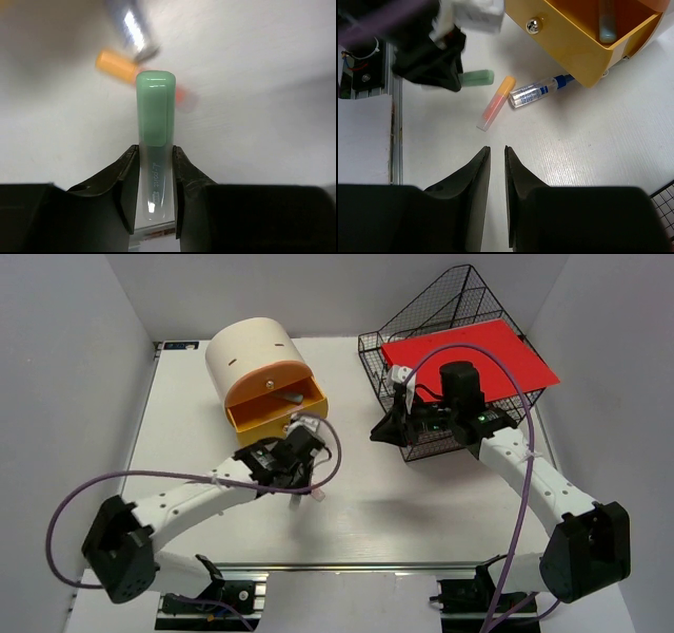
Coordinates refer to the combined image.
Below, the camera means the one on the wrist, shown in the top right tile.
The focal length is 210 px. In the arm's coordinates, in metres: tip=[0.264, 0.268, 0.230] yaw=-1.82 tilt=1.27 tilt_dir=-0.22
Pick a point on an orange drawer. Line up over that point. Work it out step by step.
Orange drawer: at (579, 47)
Where the gripper would land: (513, 186)
Gap right in the image ≈ 0.091 m
Gap up in the image ≈ 0.147 m
Image right, in the arm's axes = (cos(yaw), sin(yaw)) = (cos(-1.82), sin(-1.82)) = (-0.247, -0.969)
Image up, in the arm's axes = (-sin(yaw), cos(yaw)) = (0.969, -0.247)
Move = gap right * image right + gap up * image up = 0.091 * (-0.247, -0.969) + 0.147 * (0.969, -0.247) = (0.120, -0.124) m
Target = tip + move = (0.264, 0.268) + (0.120, -0.124) = (0.384, 0.144) m
Length of the move = sqrt(0.120^2 + (-0.124)^2) = 0.173 m
Lined up to begin with (within 0.02 m)? 0.173 >= 0.02, so no
